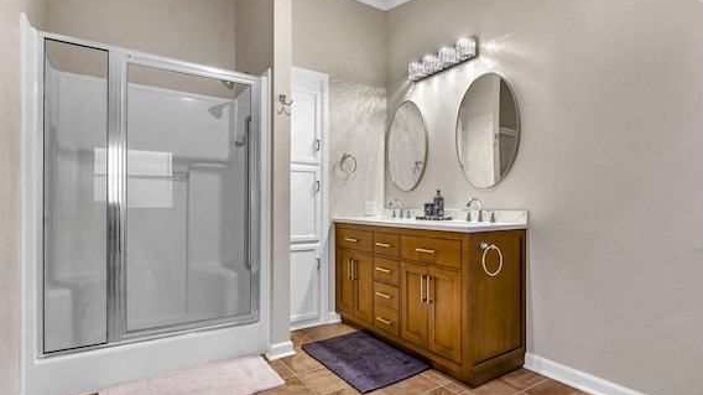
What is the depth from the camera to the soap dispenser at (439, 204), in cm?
316.0
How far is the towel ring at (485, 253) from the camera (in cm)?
244.9
